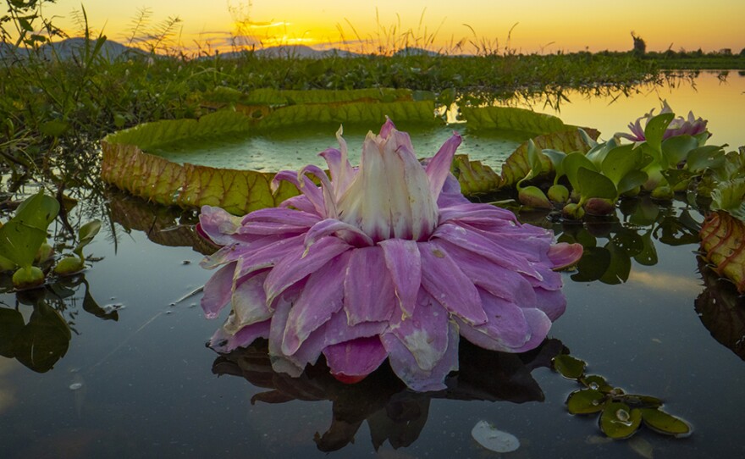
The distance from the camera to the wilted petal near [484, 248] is 31.4 in.
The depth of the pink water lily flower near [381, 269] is 30.7 in.
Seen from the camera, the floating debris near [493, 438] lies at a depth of 28.1 in.
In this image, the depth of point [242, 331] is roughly 32.0 in.
